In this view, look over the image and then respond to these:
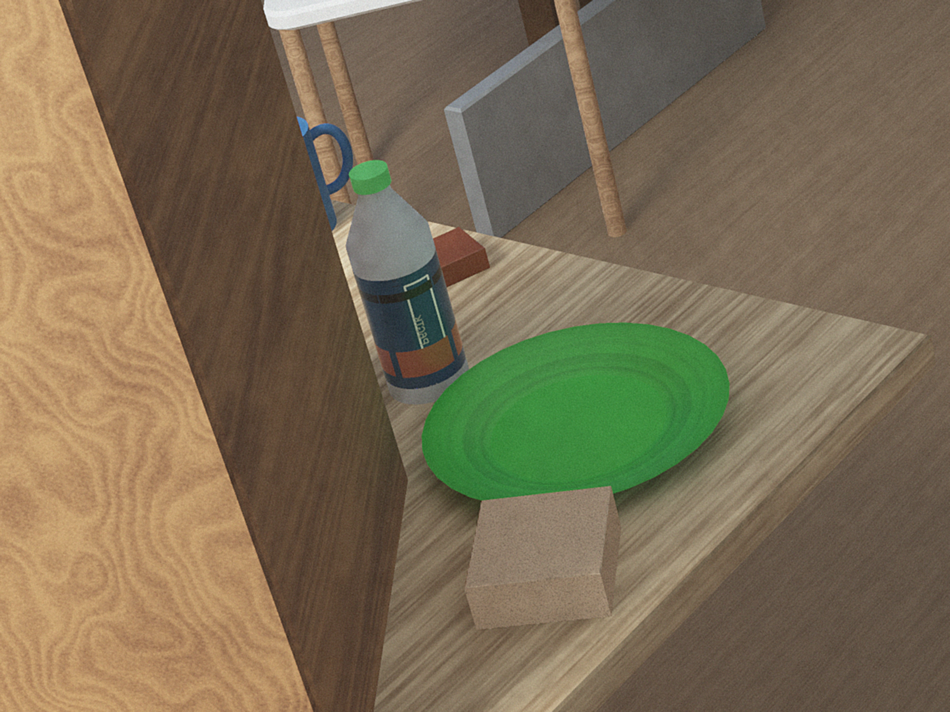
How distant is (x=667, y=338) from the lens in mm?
1738

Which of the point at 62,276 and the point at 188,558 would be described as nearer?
the point at 62,276

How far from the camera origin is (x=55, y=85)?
1126 millimetres

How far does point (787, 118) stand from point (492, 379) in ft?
5.968

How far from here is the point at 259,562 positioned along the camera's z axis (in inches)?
50.59

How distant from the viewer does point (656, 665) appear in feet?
8.100

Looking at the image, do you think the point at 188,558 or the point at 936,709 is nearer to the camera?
the point at 188,558

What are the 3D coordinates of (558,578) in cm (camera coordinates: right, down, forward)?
(5.5, 14.8, 148.6)

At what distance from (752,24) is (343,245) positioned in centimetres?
184.4

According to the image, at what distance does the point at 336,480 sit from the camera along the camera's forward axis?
4.836 feet

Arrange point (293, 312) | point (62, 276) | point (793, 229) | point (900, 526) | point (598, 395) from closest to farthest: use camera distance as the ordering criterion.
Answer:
point (62, 276) < point (293, 312) < point (598, 395) < point (900, 526) < point (793, 229)

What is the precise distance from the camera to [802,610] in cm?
249.0

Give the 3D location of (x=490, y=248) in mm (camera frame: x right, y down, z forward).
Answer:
(13, -94, 1958)

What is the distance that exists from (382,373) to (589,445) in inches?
9.20

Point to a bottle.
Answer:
[402, 290]

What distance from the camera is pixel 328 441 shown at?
147.2 centimetres

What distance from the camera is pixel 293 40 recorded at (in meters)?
3.101

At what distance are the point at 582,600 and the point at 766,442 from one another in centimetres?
21.5
